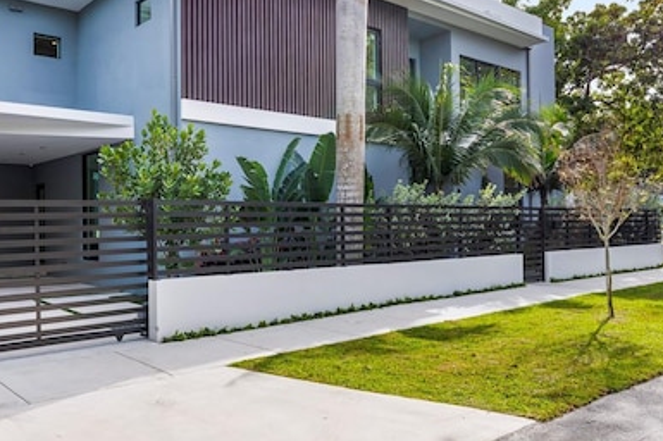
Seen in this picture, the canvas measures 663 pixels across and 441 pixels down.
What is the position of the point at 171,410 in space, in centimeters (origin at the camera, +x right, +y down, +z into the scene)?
(-127, 150, 464)

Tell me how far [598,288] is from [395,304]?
5213mm

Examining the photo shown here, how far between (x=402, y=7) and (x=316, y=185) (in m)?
6.38

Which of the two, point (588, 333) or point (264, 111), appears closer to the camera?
point (588, 333)

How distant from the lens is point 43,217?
6493mm

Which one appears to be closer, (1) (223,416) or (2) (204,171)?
(1) (223,416)

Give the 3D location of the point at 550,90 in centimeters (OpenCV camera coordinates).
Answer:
(719, -434, 2104)

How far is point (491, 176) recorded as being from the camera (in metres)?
17.8

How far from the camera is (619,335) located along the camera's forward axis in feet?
25.9

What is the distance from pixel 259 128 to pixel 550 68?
517 inches

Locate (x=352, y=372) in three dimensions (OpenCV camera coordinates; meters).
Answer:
(0.18, 1.47, 5.87)

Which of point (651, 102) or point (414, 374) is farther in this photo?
point (651, 102)

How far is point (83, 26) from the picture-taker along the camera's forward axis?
1353 cm

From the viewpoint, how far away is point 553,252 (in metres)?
14.4

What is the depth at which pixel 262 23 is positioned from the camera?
11822 millimetres

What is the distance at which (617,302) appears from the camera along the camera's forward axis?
1100 centimetres

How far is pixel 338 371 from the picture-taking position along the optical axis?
594cm

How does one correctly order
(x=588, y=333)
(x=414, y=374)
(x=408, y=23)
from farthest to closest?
1. (x=408, y=23)
2. (x=588, y=333)
3. (x=414, y=374)

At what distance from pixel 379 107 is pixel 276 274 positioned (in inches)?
259

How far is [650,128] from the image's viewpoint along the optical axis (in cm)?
2226

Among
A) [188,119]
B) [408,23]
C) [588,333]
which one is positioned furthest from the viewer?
[408,23]

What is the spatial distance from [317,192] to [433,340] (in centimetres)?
408

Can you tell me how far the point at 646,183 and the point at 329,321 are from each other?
435 inches
